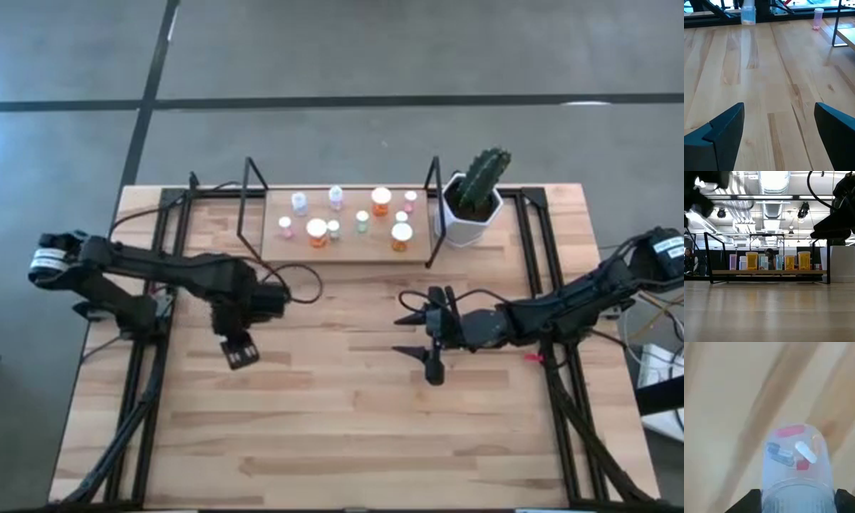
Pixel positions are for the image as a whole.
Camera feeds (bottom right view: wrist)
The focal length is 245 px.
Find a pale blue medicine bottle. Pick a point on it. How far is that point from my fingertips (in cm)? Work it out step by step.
Where the fingertips would meet: at (798, 500), depth ≈ 11.0 cm
Pale blue medicine bottle: at (795, 497), depth ≈ 9.4 cm
Ahead = object depth - fingertip depth = 9.4 - 11.0 = -1.6 cm
Right of the fingertips ≈ -0.2 cm
Down from the fingertips ≈ -0.4 cm
Distance = sqrt(ahead^2 + right^2 + down^2) = sqrt((-1.6)^2 + (-0.2)^2 + (-0.4)^2) = 1.7 cm
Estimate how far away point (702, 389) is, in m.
0.193
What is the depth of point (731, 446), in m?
0.223
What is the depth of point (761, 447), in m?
0.228
